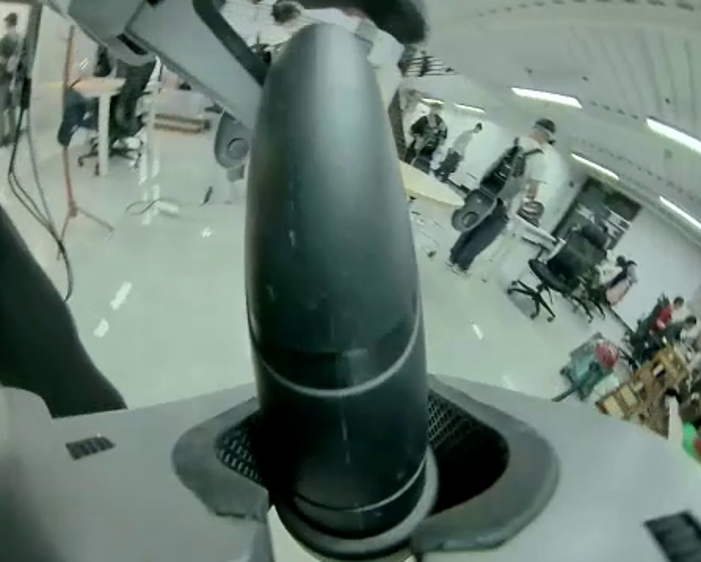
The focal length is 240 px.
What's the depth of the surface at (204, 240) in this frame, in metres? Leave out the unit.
1.413
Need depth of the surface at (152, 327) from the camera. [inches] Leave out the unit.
34.7
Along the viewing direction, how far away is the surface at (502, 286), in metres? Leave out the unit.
2.562
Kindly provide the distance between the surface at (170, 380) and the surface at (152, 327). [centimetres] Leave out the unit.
27.4
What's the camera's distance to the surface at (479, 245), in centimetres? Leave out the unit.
234.1
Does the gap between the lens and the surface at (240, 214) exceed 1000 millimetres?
yes
